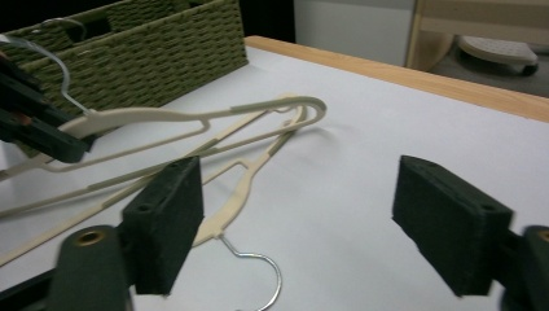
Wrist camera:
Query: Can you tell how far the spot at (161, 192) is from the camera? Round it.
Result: roughly 3 inches
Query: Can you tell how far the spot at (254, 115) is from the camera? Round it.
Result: roughly 15 inches
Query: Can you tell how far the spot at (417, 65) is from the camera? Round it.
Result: roughly 59 inches
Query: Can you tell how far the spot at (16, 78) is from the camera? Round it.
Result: roughly 9 inches
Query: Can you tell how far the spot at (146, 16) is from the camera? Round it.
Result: roughly 24 inches
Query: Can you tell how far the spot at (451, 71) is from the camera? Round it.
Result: roughly 63 inches
